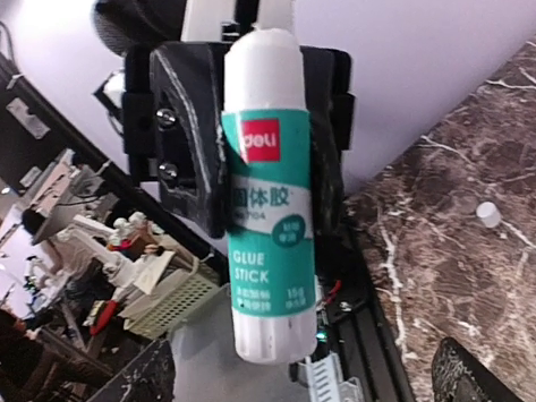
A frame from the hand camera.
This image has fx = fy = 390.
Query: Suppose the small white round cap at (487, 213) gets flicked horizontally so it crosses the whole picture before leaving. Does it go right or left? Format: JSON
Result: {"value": "left"}
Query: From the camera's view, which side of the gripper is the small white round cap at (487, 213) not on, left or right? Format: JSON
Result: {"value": "left"}
